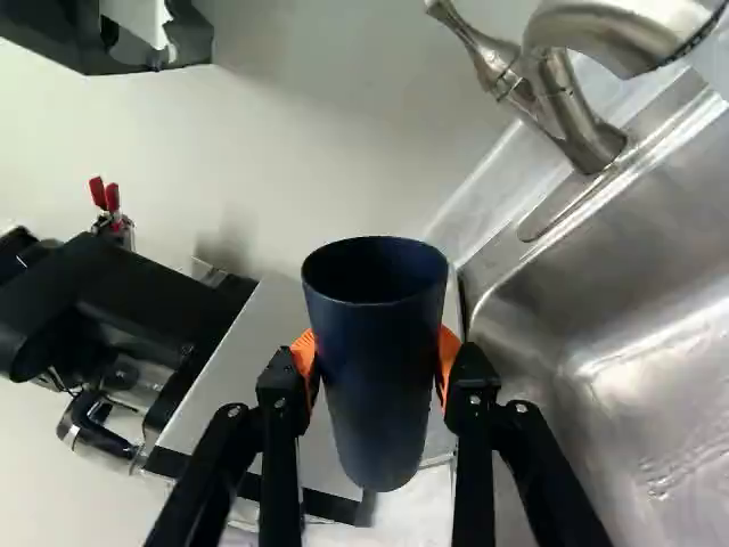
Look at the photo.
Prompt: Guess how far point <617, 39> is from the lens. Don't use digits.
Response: twelve centimetres

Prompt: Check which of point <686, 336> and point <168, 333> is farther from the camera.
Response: point <168, 333>

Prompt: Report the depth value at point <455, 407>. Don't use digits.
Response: thirteen centimetres

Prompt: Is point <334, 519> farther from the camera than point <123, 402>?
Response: no

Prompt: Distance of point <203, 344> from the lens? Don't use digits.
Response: forty-five centimetres

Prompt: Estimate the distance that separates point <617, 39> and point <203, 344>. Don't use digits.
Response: fifty-six centimetres

